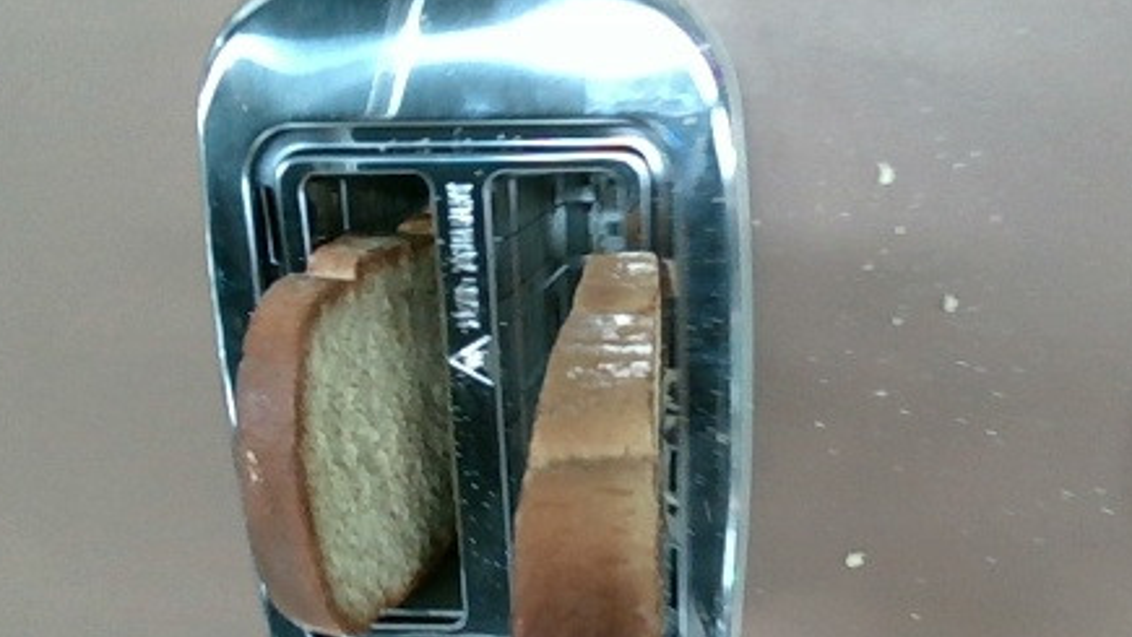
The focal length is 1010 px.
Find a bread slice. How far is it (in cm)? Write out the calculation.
Pixel: (344, 409)
Edge pixels: (334, 243), (353, 633)
Span in pixels = √((353 - 334)² + (633 - 243)²) = 390 px
Real span ≈ 10.6 cm
Depth = focal length × real span / span in pixels = 1010 × 10.6 / 390 = 27.5 cm
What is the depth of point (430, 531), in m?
0.321
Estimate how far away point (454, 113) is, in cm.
26.3
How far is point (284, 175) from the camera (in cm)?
27.3
